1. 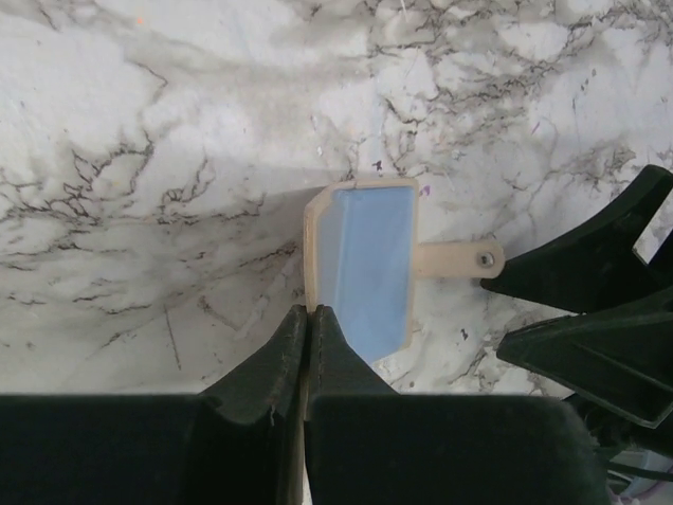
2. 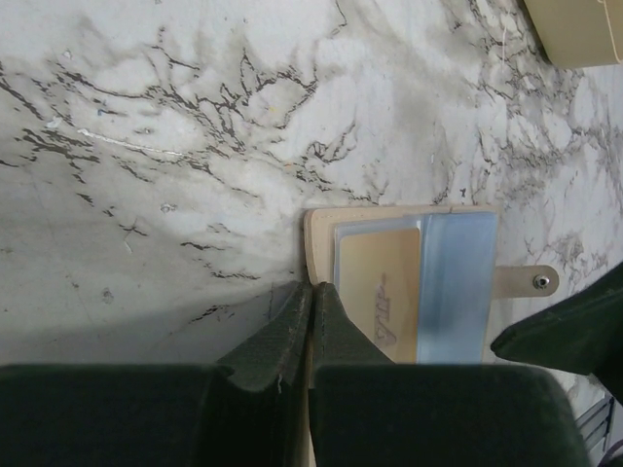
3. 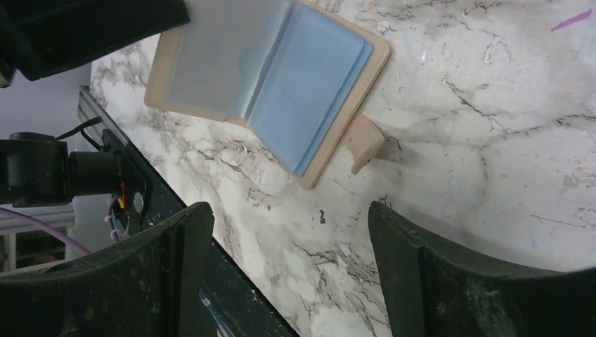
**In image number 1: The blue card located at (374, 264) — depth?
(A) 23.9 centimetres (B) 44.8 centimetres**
A

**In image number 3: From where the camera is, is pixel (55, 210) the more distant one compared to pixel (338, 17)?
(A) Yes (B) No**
A

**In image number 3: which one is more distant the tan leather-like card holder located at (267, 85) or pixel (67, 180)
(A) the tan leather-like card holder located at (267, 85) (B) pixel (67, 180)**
B

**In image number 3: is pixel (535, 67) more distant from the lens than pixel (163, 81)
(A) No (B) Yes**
A

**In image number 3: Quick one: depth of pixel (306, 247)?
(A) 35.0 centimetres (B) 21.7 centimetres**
B

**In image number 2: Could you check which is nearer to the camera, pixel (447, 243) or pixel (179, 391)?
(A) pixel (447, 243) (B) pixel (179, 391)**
B

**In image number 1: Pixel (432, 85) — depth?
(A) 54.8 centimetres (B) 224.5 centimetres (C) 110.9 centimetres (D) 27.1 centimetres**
D

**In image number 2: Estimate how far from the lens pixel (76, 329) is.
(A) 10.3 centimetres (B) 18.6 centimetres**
A

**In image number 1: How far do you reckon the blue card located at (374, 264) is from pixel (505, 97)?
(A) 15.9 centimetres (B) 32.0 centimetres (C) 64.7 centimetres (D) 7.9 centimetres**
A

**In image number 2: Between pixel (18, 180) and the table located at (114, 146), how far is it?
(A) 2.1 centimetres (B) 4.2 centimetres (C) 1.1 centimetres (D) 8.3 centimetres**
A

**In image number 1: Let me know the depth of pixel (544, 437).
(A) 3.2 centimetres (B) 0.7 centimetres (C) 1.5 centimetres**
A

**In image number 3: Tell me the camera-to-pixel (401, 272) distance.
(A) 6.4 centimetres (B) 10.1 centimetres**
B

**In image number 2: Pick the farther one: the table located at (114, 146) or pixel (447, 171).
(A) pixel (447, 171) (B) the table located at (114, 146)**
A

